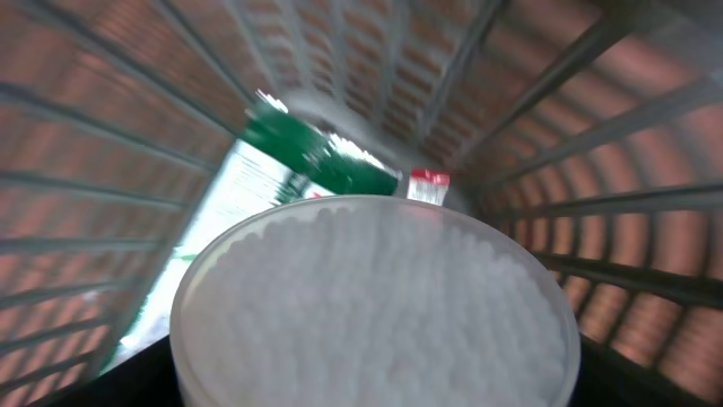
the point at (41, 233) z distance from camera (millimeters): 192
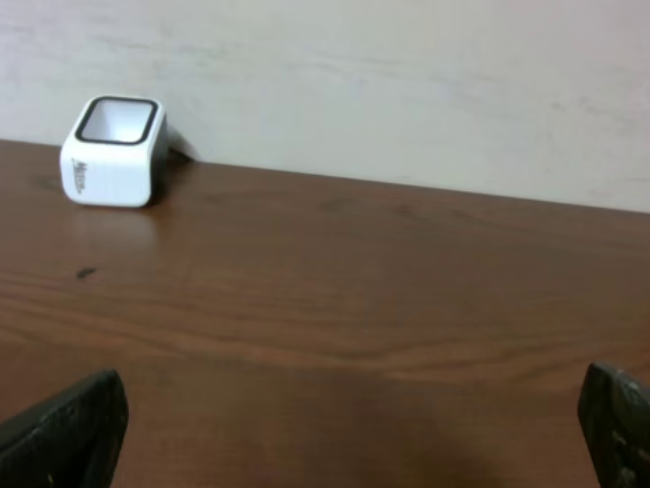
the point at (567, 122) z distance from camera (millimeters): 563
